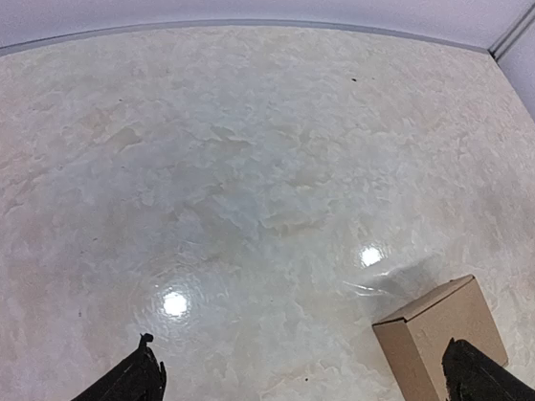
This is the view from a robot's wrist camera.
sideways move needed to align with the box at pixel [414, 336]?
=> Estimate: 10.1 cm to the right.
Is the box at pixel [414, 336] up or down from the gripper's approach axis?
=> It's down.
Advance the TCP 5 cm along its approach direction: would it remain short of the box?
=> Yep
